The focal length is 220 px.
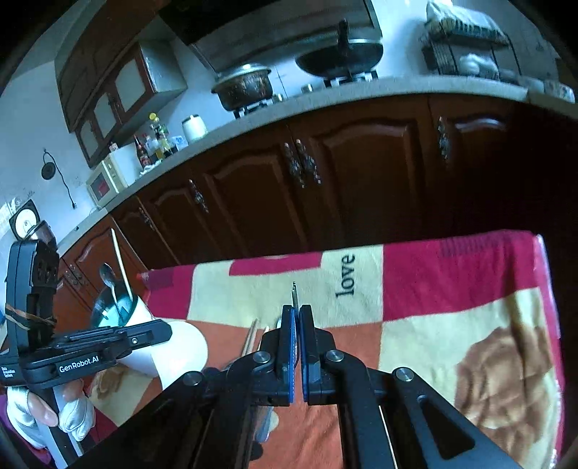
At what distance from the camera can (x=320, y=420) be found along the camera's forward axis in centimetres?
18.5

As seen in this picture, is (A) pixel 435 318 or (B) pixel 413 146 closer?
(A) pixel 435 318

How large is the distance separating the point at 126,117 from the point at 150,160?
0.36 metres

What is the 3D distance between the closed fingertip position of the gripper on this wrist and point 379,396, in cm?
7.4

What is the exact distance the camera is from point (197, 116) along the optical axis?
76.4 cm

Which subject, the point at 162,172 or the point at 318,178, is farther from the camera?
the point at 162,172

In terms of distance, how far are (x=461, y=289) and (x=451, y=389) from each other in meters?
0.12

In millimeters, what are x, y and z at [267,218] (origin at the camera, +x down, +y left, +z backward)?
(-135, 84, -784)

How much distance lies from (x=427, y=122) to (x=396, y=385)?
2.094 feet

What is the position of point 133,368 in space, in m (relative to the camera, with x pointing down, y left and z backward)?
(0.186, 0.262, -0.266)

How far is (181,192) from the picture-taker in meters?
0.80

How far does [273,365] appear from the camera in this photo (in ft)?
0.25

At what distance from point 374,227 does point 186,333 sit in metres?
0.65

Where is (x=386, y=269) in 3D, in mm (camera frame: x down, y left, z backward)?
(17, -121, -265)

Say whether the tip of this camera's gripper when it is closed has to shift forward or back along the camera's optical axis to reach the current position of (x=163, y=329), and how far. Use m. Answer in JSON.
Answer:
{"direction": "forward", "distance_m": 0.045}

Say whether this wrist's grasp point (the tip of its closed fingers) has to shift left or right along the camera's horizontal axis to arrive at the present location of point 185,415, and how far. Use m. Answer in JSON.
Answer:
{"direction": "left", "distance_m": 0.032}

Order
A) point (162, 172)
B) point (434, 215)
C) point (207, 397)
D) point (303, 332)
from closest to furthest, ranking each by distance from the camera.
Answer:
1. point (207, 397)
2. point (303, 332)
3. point (434, 215)
4. point (162, 172)

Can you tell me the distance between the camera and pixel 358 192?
2.077 feet

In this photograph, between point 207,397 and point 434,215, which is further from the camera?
point 434,215

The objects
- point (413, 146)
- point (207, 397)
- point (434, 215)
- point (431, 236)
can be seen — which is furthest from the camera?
point (431, 236)

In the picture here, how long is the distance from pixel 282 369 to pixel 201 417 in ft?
0.11

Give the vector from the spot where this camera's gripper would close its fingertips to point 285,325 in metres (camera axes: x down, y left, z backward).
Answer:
(-0.004, 0.004, 0.029)

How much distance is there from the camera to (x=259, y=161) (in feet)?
2.12

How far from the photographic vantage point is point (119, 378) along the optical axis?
0.985ft

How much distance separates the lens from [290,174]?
2.147ft

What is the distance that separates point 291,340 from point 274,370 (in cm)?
1.8

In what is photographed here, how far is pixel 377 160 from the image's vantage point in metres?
0.55
